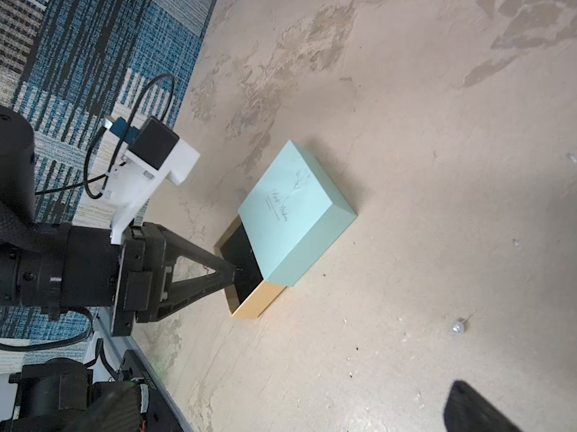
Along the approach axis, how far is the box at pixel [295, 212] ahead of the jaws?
The box at pixel [295, 212] is 7.7 inches ahead.
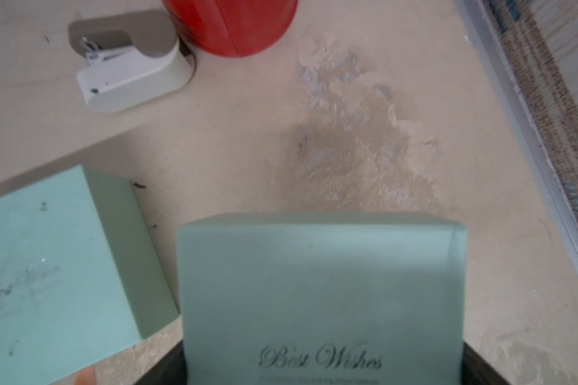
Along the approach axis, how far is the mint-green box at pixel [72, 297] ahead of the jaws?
The mint-green box at pixel [72, 297] is 1.1 inches ahead.
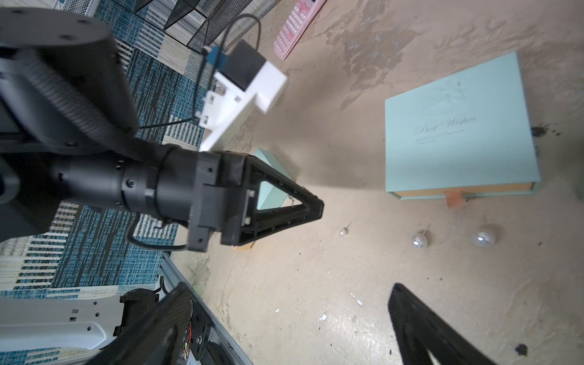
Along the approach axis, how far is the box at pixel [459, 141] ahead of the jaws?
The box at pixel [459, 141] is 3.8 inches ahead.
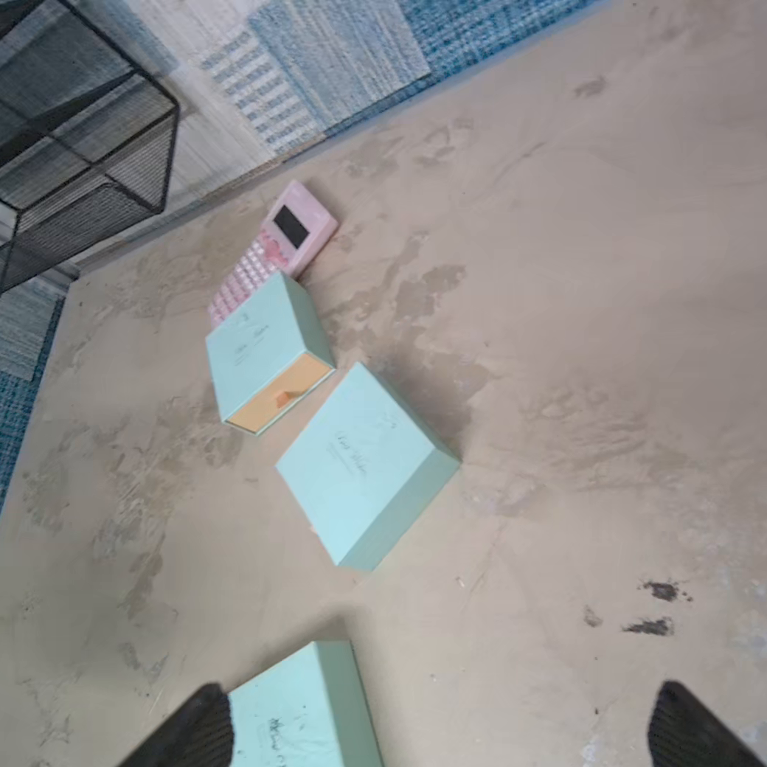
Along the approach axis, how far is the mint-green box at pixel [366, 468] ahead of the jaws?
The mint-green box at pixel [366, 468] is 8.3 inches ahead.
